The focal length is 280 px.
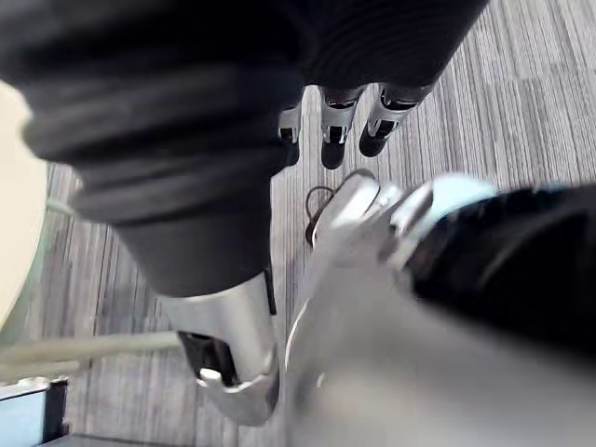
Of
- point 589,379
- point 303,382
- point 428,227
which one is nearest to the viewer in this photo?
point 589,379

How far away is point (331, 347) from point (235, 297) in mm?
69

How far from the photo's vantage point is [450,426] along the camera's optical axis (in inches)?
2.53

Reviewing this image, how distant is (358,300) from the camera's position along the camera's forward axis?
0.415ft

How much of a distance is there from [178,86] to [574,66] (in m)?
0.84

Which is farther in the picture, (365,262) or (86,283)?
(86,283)

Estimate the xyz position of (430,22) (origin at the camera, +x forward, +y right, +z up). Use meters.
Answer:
(0.071, 0.036, 0.054)

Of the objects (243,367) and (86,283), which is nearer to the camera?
(243,367)

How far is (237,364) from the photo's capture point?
0.07 metres

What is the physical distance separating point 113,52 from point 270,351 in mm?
67

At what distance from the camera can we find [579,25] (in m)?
0.57

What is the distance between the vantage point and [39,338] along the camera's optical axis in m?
0.73

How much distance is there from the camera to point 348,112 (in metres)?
0.18

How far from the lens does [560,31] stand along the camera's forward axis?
576 mm

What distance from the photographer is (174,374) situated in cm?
60.9

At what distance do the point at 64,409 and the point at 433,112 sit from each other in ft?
3.54

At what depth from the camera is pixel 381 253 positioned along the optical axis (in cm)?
15.0

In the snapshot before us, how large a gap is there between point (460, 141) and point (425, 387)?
2.084 ft

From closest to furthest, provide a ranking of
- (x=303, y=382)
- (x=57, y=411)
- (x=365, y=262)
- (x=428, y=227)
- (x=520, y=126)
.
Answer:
(x=303, y=382) → (x=428, y=227) → (x=365, y=262) → (x=520, y=126) → (x=57, y=411)

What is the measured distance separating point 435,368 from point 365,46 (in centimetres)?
8.9

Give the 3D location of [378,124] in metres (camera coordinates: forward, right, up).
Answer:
(0.167, 0.052, 0.065)

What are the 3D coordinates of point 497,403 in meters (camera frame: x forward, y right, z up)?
(0.062, 0.046, -0.037)

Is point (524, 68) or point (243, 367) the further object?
point (524, 68)
